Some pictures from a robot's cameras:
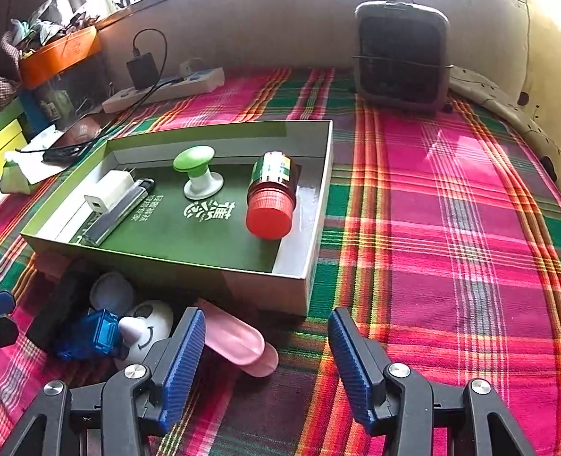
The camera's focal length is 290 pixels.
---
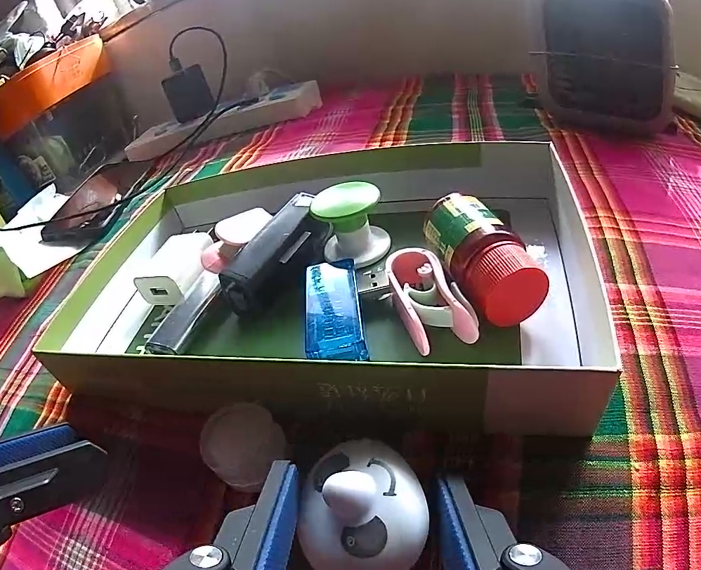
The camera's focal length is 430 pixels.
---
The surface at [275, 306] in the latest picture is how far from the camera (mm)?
Approximately 199 mm.
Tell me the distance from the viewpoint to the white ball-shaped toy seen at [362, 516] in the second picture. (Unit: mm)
Approximately 95 mm.
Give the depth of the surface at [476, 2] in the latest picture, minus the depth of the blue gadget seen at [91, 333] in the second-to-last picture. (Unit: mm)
300 mm.
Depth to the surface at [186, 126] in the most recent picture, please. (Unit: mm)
Approximately 480 mm.
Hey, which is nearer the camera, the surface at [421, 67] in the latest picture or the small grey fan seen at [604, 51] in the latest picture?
The small grey fan seen at [604, 51] in the latest picture.
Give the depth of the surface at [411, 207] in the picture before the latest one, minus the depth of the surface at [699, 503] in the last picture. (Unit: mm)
105 mm.
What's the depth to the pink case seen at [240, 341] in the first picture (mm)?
Approximately 115 mm.
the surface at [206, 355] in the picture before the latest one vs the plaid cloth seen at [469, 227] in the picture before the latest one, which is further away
The plaid cloth seen at [469, 227] in the picture before the latest one.
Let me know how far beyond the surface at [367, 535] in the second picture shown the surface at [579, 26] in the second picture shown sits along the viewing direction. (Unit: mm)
Approximately 159 mm.
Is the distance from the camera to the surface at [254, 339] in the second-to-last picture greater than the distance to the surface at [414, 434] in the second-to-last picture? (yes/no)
Yes.
